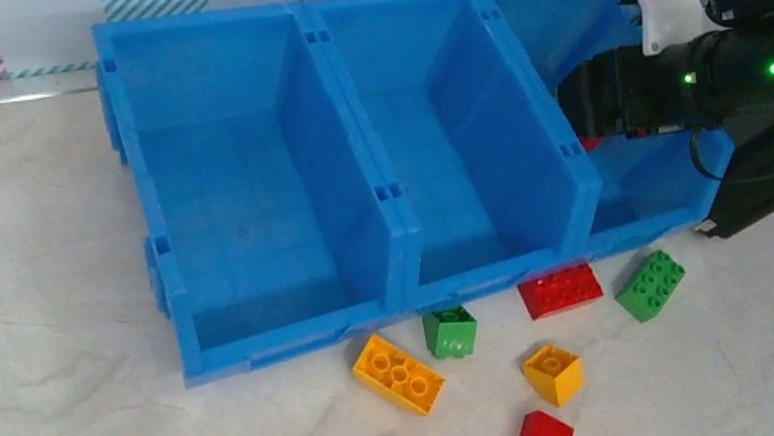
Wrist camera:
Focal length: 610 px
Would turning the camera left reduce the error in centring the small green brick @ (658, 278)?
no

Which side edge of the image is the yellow brick @ (395, 375) not nearer to than the small green brick @ (658, 278), right or left?
right

